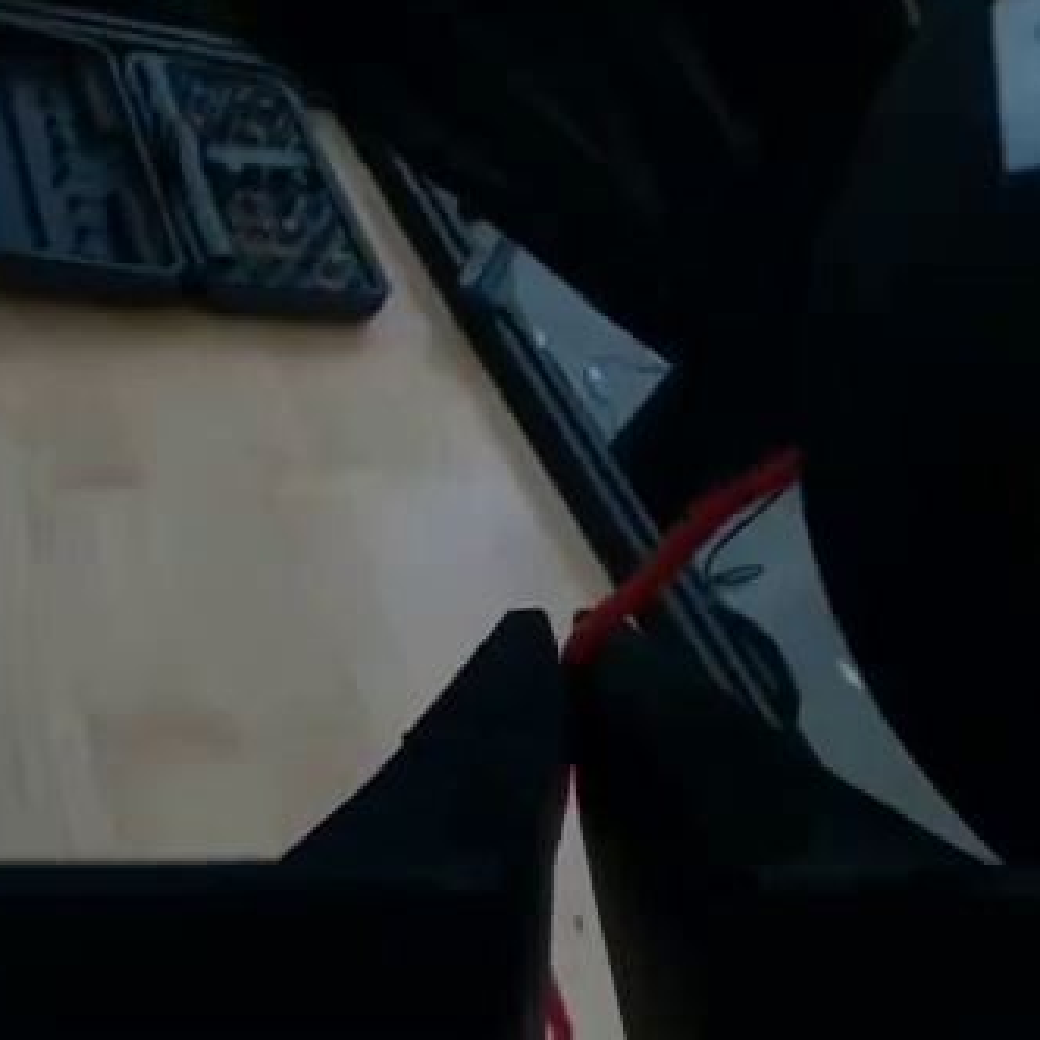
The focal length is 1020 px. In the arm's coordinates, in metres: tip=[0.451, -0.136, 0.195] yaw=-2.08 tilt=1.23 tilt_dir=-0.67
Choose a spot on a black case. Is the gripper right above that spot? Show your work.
Black case: at (130, 164)
Going straight down, the gripper lands at: (565, 652)
Offset right in the image ≈ -0.099 m
Offset up in the image ≈ 0.335 m
Image right, in the arm's axes = (cos(yaw), sin(yaw)) = (cos(-2.08), sin(-2.08)) = (-0.487, -0.873)
Image up, in the arm's axes = (-sin(yaw), cos(yaw)) = (0.873, -0.487)
Move = offset right × image right + offset up × image up = -0.099 × (-0.487, -0.873) + 0.335 × (0.873, -0.487) = (0.341, -0.077) m
New position = tip + move = (0.451, -0.136) + (0.341, -0.077) = (0.792, -0.213) m
Distance to move = √(0.341² + (-0.077)²) = 0.350 m
Lined up (within 0.02 m)? 0.350 ≥ 0.02, so no
